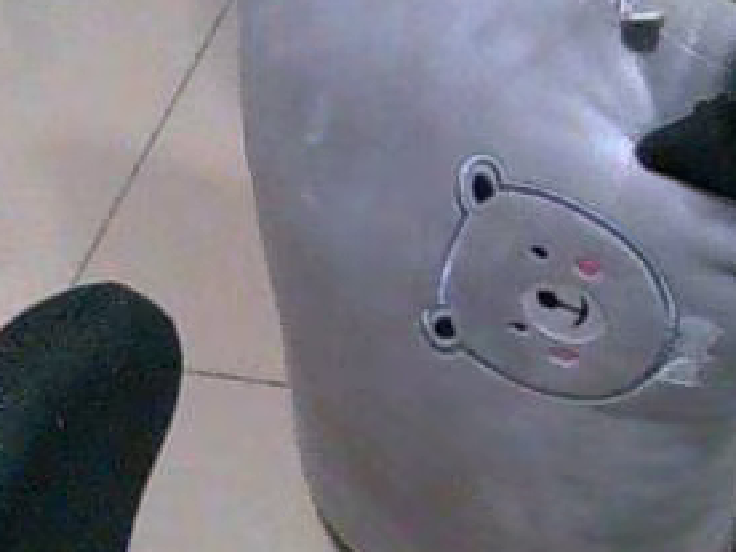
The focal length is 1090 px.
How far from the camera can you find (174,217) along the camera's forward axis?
806 mm

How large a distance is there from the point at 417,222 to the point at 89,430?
31.9 centimetres

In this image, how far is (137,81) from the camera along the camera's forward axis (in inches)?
35.82

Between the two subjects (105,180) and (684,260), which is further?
(105,180)

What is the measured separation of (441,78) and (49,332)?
30.0 cm

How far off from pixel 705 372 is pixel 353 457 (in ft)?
0.641

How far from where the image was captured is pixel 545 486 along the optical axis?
0.435m

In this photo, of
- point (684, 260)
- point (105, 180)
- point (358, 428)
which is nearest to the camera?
point (684, 260)

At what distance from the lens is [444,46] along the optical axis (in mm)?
371

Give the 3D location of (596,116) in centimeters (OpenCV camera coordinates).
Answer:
(7.5, -5.2, 35.2)

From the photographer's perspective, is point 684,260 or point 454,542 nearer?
point 684,260

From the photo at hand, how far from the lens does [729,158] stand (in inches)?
12.60

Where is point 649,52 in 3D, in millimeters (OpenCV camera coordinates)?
(90, -72, 344)

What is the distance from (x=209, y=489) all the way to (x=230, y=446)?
0.100ft

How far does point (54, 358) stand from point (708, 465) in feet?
1.222

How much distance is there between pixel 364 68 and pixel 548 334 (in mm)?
115

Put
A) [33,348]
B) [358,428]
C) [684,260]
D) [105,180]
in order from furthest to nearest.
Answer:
[105,180] → [358,428] → [684,260] → [33,348]

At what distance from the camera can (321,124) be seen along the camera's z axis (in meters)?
0.409

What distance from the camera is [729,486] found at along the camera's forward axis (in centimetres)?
43.5

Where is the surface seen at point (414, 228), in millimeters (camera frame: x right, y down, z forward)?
(18, -18, 398)

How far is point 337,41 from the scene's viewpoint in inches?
15.51

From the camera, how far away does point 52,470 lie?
0.247 ft

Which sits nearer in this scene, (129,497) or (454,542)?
(129,497)
